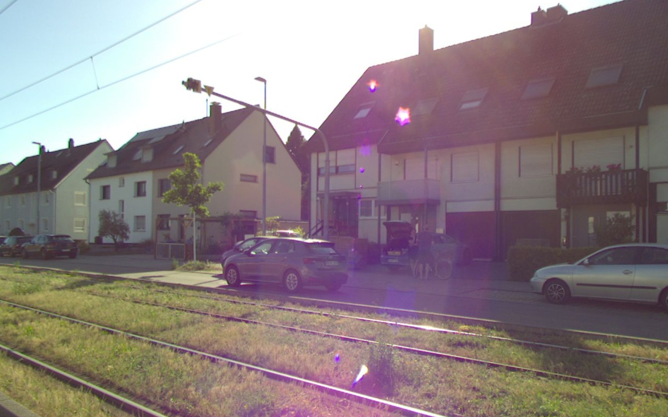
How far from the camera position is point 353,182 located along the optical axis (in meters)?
29.6

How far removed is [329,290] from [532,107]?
14.3 meters

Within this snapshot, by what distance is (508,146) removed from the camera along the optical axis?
23373 millimetres

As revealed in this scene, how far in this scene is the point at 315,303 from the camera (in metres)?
11.2

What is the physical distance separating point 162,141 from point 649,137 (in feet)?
132

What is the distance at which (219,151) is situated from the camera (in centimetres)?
3999

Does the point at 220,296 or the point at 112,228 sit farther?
the point at 112,228

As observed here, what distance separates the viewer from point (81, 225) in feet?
192

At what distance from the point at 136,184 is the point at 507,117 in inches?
1297

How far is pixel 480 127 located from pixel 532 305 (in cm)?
1247

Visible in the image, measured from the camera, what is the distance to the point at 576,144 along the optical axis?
845 inches

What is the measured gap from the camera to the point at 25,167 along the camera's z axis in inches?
2838

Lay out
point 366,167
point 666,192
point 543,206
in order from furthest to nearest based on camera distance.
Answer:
point 366,167, point 543,206, point 666,192

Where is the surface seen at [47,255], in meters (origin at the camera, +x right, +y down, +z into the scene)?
(-17.58, 2.83, 33.38)

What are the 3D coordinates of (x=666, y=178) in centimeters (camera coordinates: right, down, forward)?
(1212, -106, 1914)

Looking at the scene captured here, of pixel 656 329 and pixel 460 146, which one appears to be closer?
pixel 656 329

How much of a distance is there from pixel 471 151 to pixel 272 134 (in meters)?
22.6

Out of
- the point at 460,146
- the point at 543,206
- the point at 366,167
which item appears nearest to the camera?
the point at 543,206

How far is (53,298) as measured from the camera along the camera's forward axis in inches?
501

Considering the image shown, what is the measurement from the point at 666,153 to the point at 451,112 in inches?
380

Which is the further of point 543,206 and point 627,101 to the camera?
point 543,206

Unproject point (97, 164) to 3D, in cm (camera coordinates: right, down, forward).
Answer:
(-2607, -471, 5990)

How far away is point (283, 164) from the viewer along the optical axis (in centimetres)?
4476
